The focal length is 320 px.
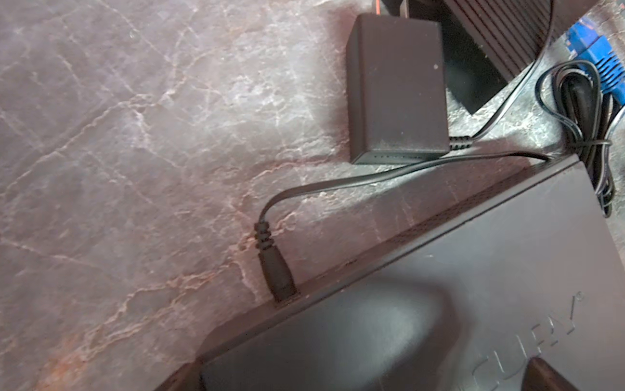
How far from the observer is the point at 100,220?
12.6cm

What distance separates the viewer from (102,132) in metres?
0.129

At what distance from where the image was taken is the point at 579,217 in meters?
0.116

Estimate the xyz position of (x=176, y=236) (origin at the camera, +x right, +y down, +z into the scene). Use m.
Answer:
(-0.048, 0.014, 0.128)

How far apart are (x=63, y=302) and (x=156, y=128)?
0.204 ft

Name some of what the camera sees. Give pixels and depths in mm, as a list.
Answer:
- Mercury switch (454, 297): 107 mm

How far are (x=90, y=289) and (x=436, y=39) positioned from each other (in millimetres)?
149

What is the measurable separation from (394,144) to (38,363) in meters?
0.135

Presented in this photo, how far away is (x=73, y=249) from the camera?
0.124 meters

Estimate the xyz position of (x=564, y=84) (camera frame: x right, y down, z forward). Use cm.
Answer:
(12.6, -5.2, 14.4)

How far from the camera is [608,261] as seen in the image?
0.115 meters

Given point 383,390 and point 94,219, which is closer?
point 383,390

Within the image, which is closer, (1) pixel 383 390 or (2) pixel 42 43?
(1) pixel 383 390

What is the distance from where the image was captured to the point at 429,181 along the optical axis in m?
0.140

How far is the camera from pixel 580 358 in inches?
4.34

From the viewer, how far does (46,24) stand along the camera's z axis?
0.131 metres

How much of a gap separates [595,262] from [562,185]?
0.032 metres
